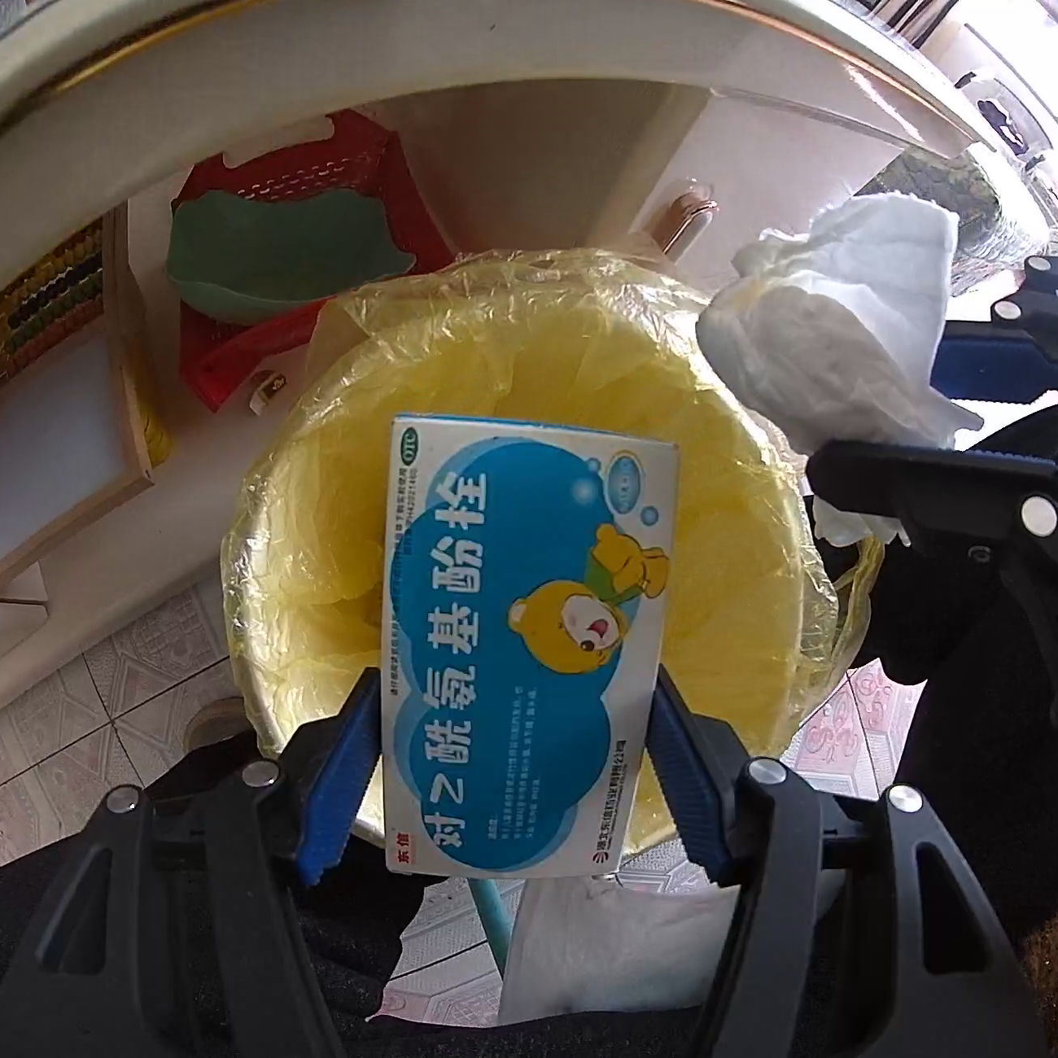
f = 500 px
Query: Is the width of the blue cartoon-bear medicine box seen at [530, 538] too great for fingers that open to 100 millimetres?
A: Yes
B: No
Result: B
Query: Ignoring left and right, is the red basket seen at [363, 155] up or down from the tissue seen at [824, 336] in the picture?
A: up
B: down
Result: A
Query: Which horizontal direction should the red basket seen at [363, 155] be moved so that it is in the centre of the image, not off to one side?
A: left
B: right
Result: B
